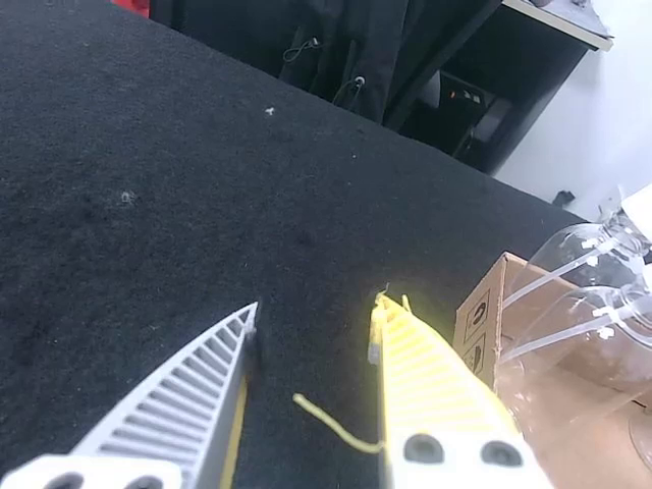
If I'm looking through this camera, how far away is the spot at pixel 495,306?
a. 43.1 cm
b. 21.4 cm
b.
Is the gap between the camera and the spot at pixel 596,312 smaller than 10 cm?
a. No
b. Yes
a.
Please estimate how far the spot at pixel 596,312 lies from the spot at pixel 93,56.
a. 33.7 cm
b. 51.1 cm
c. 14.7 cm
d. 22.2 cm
a.
